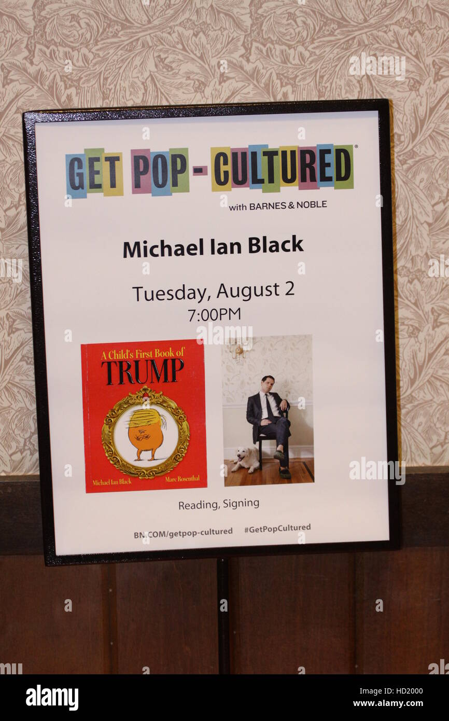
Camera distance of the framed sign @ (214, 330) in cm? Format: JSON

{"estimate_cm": 84.6}

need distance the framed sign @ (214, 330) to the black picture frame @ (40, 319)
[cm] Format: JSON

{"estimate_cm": 22.8}

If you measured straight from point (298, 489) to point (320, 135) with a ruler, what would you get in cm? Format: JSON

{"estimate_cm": 46.7}

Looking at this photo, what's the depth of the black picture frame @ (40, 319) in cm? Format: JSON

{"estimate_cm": 83.7}

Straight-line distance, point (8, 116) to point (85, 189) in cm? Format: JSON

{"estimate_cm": 16.4}

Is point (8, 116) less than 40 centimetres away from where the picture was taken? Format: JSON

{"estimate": false}

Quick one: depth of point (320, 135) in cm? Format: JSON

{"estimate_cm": 83.7}

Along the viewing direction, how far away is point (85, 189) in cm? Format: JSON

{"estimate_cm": 83.2}

